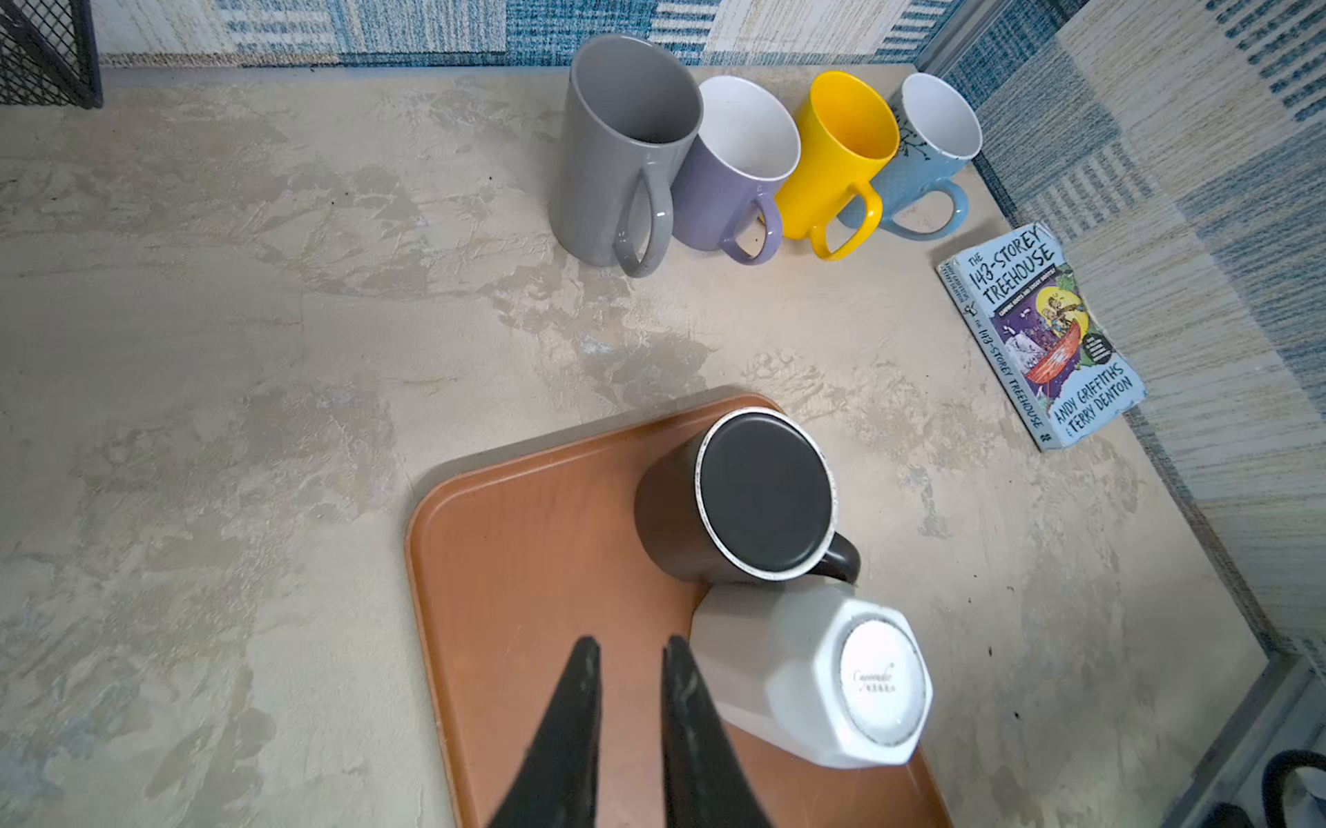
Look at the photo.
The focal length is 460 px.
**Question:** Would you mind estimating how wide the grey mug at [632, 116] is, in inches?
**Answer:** 2.8 in or so.

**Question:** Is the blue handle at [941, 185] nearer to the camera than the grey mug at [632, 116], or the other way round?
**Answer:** The grey mug is in front.

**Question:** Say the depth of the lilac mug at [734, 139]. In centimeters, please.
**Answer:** It's about 36.9 cm away.

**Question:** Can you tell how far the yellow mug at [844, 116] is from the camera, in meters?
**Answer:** Close to 0.379 m.

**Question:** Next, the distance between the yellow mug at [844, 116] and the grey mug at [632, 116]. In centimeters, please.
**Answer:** About 18.9 cm apart.

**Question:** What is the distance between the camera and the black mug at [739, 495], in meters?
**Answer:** Somewhere near 0.225 m.

